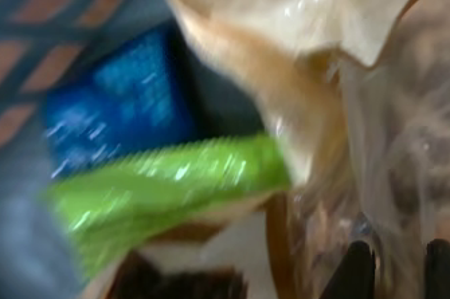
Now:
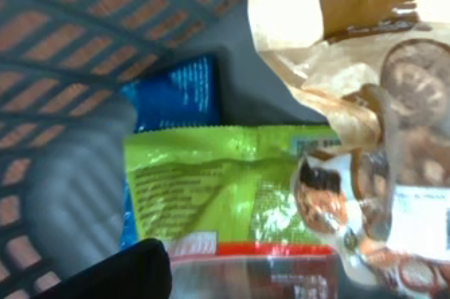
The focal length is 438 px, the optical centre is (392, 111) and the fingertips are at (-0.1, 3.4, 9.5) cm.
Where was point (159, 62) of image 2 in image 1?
[86, 52]
